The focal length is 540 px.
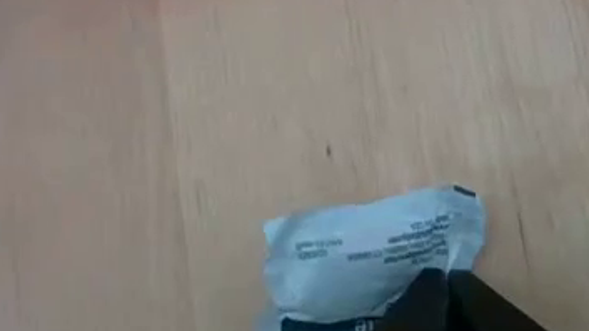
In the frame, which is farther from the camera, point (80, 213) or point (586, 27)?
point (80, 213)

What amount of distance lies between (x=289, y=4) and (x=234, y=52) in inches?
0.70

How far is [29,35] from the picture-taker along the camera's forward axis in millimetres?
159

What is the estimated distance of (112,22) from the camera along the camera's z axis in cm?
15.1

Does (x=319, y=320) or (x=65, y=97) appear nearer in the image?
(x=319, y=320)

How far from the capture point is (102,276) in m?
0.142

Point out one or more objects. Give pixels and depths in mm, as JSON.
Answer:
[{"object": "small white-grey packet", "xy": [369, 253], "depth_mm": 112}]

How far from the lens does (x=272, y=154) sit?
130 mm

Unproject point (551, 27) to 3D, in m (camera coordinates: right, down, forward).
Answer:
(0.058, -0.031, 0.116)

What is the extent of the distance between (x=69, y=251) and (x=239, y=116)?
0.056 metres

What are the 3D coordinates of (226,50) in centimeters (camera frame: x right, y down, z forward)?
(-1.6, -2.8, 13.9)

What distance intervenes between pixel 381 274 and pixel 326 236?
0.047ft

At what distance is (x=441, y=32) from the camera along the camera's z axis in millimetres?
123

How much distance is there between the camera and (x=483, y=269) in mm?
111

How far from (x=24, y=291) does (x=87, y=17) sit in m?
0.073

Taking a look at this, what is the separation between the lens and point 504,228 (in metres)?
0.111

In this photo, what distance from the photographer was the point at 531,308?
0.106 m

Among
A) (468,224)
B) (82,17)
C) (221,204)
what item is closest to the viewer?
(468,224)
